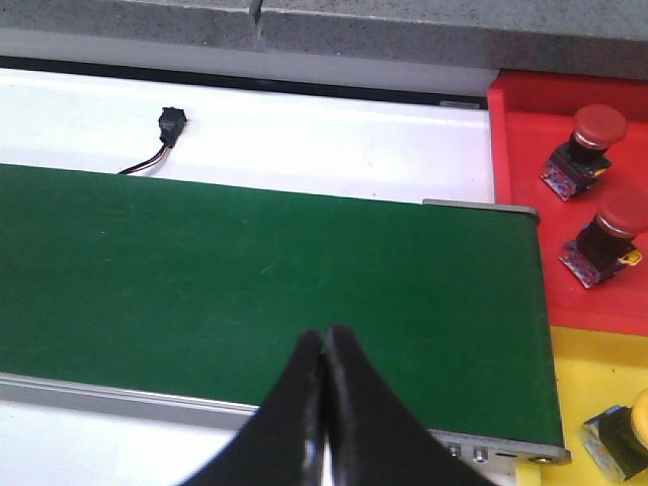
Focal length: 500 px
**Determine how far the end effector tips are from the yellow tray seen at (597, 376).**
30.0cm

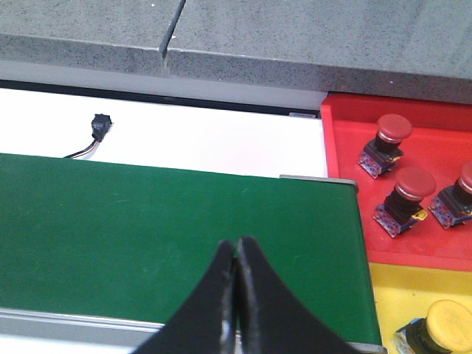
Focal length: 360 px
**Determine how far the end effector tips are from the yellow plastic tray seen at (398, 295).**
30.6cm

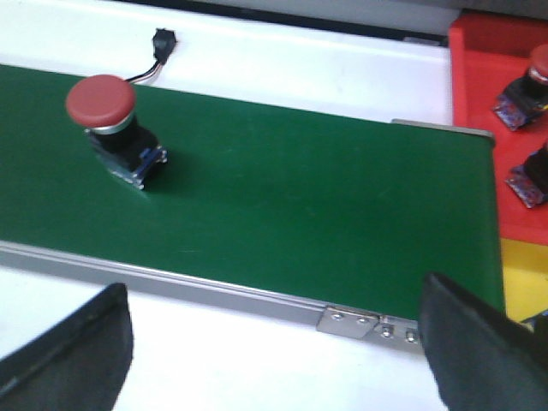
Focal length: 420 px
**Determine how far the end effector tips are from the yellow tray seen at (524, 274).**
30.0cm

